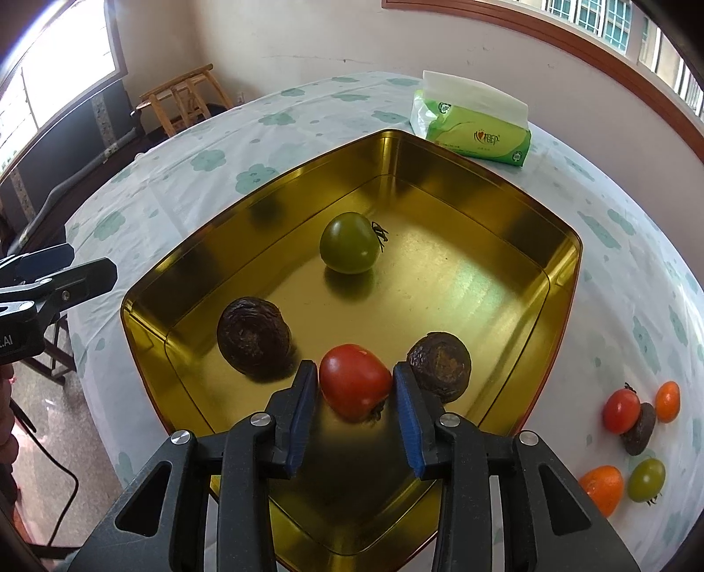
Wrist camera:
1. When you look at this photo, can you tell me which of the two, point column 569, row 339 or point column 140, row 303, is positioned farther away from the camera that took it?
point column 569, row 339
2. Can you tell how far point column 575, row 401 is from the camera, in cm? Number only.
12.5
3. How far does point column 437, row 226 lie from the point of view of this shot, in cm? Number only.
19.7
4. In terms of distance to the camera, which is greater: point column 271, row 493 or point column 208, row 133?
point column 208, row 133
